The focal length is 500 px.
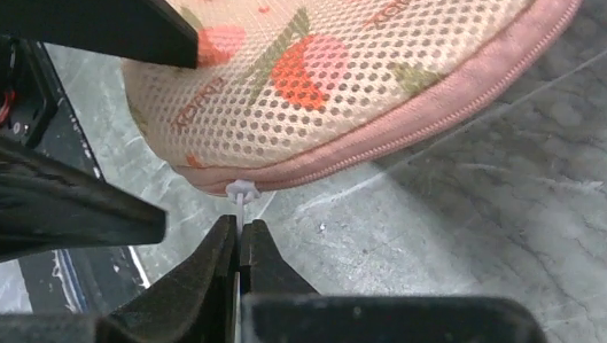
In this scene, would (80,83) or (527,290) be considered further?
(80,83)

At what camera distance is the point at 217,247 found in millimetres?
110

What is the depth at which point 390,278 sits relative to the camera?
20.4 cm

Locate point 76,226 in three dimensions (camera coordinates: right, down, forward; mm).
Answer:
(-56, 14, 119)

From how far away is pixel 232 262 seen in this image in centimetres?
10.6

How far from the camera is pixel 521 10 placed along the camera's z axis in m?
0.121

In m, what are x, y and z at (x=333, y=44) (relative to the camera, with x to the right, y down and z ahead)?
(0.008, -0.035, 0.138)

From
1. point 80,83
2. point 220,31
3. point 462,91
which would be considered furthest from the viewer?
point 80,83

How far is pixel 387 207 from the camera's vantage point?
21.0 centimetres

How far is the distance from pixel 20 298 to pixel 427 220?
0.333 meters

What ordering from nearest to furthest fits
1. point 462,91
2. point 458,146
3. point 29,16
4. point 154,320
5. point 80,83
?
point 154,320 → point 462,91 → point 29,16 → point 458,146 → point 80,83

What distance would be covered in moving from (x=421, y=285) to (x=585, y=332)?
54 mm

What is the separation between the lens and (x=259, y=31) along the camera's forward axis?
161 millimetres

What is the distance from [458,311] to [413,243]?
17.0cm

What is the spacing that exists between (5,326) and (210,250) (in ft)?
0.251

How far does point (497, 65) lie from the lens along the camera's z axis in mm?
123

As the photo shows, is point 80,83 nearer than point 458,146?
No

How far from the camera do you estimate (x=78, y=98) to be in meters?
0.380

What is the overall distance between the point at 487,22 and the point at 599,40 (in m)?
0.077

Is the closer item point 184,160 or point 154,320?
point 154,320

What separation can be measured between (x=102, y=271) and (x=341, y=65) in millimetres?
252

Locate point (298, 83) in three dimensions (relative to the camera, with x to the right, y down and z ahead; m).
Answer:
(-0.002, -0.024, 0.135)

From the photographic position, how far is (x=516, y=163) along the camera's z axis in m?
0.183
